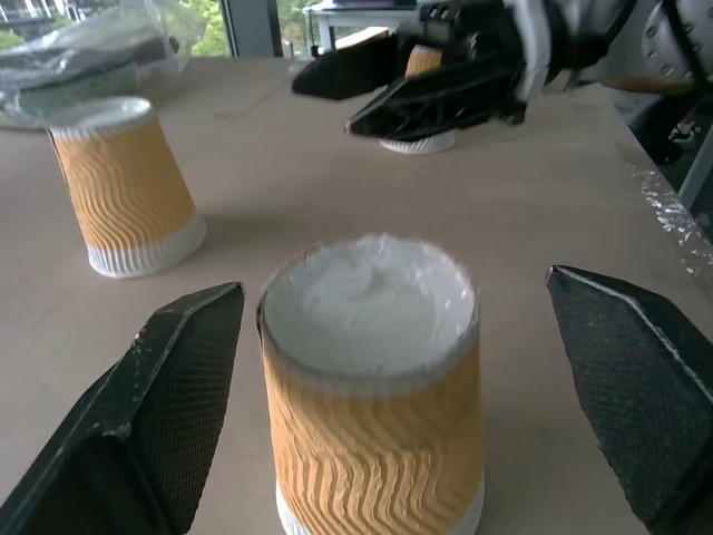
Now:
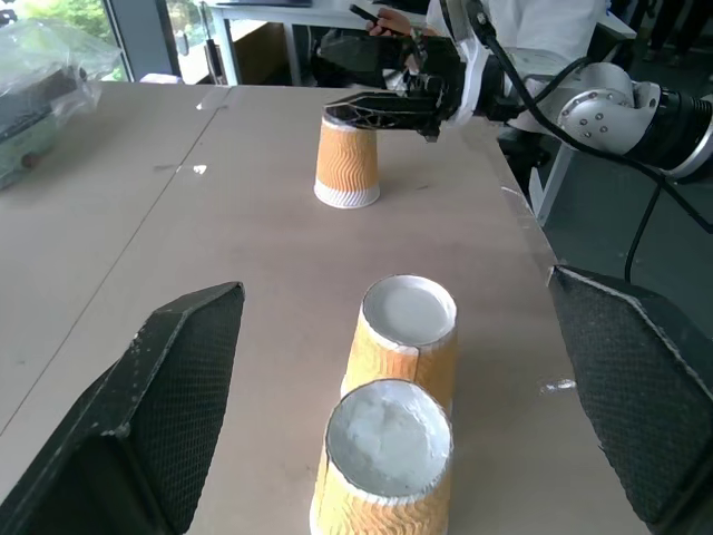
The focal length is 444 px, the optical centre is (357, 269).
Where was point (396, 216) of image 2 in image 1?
[469, 163]
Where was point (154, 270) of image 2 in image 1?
hidden
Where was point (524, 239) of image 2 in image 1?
[637, 190]
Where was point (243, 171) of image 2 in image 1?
[306, 121]
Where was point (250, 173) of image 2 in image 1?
[313, 123]
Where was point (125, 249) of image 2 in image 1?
hidden
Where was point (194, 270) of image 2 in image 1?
[228, 198]
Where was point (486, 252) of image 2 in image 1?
[582, 201]
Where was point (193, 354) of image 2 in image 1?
on the gripper
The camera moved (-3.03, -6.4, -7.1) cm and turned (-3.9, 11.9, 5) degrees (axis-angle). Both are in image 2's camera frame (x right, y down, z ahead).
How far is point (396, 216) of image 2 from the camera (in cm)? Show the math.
Same point in image 1: (469, 163)
Lens distortion: small
Without the rotation = (469, 163) rotated by (3.9, -11.9, -5) degrees = (365, 129)
Parallax in y = 129 - 216 = -87 px
Pixels from centre = 129 - 269 = -140 px
Depth = (focal length * move down - pixels from centre * move ahead) / parallax = (444 * (-6.4) - (-140) * (-7.1)) / (-87) = (-2841.6 - 994) / (-87) = -3835.6 / (-87) = 44.1 cm
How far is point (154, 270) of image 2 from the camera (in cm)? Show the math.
Same point in image 1: hidden, so can't triangulate
Depth ≈ 37.0 cm
